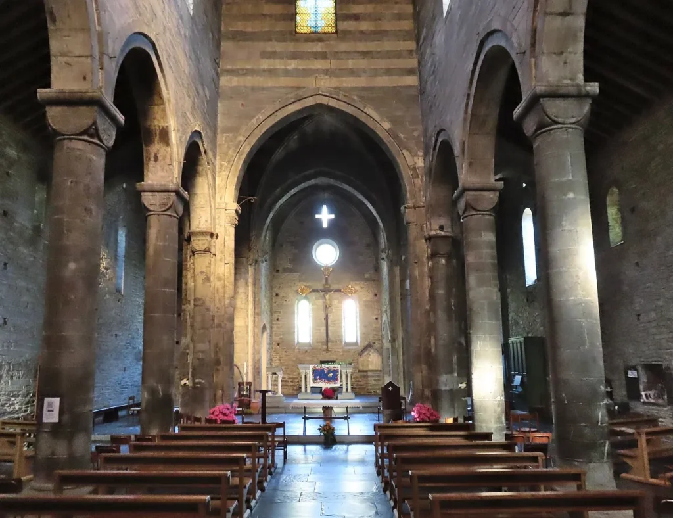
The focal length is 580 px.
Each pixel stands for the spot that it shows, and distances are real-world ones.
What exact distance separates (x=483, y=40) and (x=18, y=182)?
32.0 ft

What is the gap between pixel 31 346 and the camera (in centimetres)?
1262

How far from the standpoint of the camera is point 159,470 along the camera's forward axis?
5.34 m

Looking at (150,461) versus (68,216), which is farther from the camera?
(68,216)

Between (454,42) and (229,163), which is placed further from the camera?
(229,163)

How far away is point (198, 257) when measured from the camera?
1498cm

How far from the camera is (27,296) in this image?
12.5 metres

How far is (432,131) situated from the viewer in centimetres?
1491

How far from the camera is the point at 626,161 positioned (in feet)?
40.7

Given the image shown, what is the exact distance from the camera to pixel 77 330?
22.6ft

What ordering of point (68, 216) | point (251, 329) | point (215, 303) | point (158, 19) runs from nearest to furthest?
point (68, 216)
point (158, 19)
point (215, 303)
point (251, 329)

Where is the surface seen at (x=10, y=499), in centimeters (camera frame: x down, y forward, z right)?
(156, 375, -213)

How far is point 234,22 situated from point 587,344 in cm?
1375

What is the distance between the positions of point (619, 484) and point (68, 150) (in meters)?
8.60

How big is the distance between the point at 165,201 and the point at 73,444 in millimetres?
5628

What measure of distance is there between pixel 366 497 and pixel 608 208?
9.19m

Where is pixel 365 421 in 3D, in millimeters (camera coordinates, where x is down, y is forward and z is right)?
(4795, 17062, 866)

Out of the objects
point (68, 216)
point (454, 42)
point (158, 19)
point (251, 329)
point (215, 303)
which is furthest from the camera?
point (251, 329)

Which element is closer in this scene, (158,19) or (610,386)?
(158,19)

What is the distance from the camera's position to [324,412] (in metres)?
13.7

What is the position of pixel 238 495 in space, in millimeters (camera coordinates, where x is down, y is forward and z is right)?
(2418, 5883, -996)

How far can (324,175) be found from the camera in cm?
2344

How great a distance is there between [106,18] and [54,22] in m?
0.72
